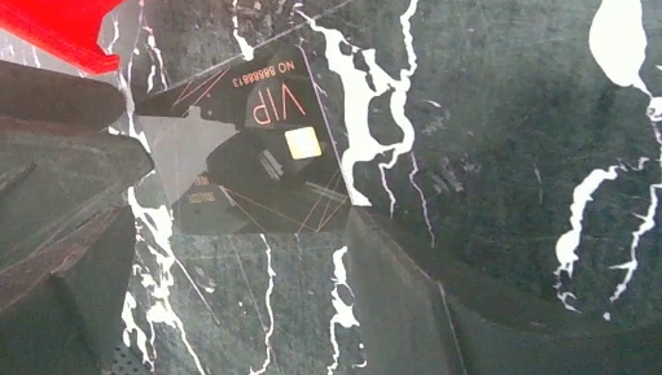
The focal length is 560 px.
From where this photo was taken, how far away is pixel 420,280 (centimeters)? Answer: Depth: 9.4 cm.
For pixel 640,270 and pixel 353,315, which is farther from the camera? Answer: It's pixel 353,315.
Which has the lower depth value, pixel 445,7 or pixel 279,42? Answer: Pixel 445,7 sits closer.
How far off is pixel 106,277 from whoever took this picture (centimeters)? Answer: Looks like 11.6 cm.
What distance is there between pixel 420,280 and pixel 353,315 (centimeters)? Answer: My estimate is 8.3 cm.
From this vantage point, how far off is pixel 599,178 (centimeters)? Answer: About 11.8 cm from the camera.
